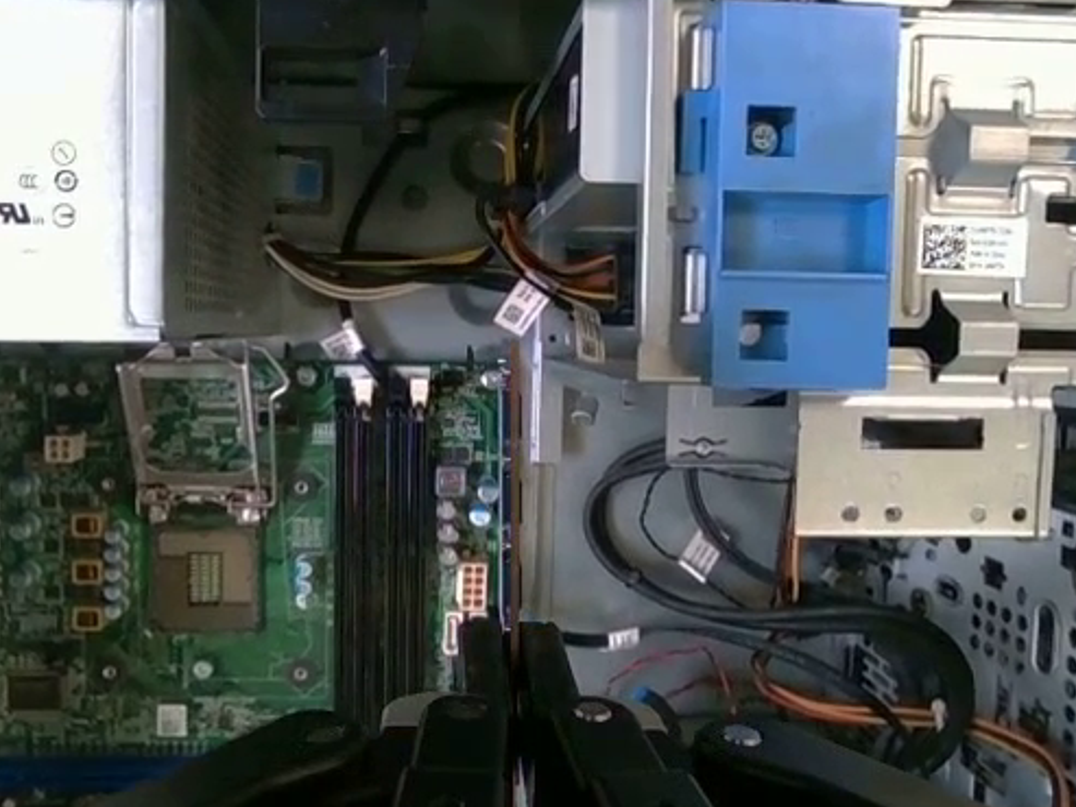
[request] Estimate the blue plastic drive latch at <786, 145>'s real width, not how big it looks in the image.
1. 8.5 centimeters
2. 16.9 centimeters
3. 33.9 centimeters
4. 4.2 centimeters
[reply] 4.
[request] In the actual world, the blue plastic drive latch at <786, 145> is how far from the motherboard at <204, 548>?
1. 13.9 centimeters
2. 25.4 centimeters
[reply] 2.
[request] Which is further off, the motherboard at <204, 548> or the blue plastic drive latch at <786, 145>?
1. the blue plastic drive latch
2. the motherboard
[reply] 2.
[request] how long is the blue plastic drive latch at <786, 145> actually, not in the image
1. 8.1 centimeters
2. 5.7 centimeters
[reply] 1.
